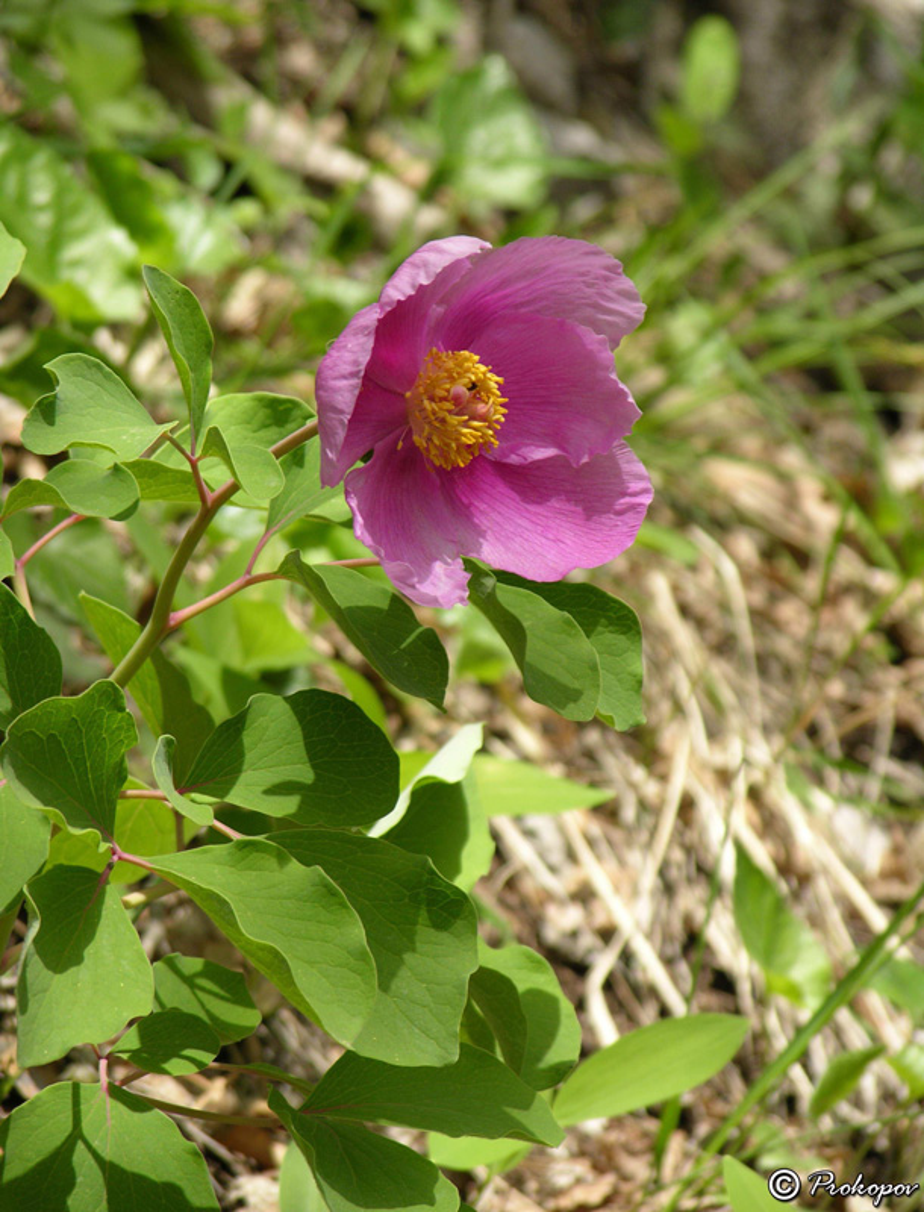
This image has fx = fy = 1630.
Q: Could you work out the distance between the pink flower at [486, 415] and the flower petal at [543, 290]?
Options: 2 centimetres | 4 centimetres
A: 4 centimetres
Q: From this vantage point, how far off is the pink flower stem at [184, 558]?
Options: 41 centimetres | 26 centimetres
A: 41 centimetres
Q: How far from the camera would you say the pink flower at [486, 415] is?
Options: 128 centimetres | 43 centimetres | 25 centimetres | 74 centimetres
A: 43 centimetres
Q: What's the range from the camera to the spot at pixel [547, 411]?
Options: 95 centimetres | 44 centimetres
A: 44 centimetres
